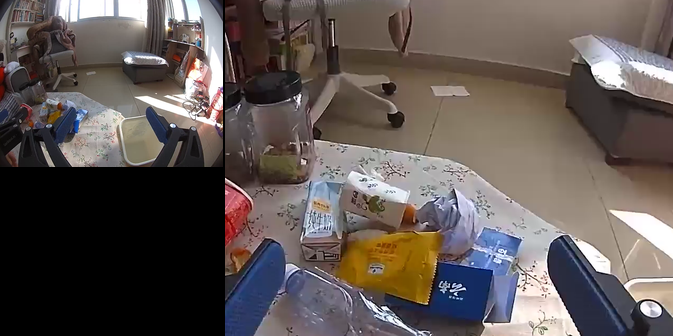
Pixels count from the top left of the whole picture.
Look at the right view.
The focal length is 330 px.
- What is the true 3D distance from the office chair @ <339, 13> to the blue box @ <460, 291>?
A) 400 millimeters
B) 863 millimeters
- B
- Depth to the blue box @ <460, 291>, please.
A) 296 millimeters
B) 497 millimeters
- A
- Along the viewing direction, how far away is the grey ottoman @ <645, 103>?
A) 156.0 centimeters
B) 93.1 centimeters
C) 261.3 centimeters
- B
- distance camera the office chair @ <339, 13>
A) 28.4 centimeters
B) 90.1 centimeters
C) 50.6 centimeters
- B
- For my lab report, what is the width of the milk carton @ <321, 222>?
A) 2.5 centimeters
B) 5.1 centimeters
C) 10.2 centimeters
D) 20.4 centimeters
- B
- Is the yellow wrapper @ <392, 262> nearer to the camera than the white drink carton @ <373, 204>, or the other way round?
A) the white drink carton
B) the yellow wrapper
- B
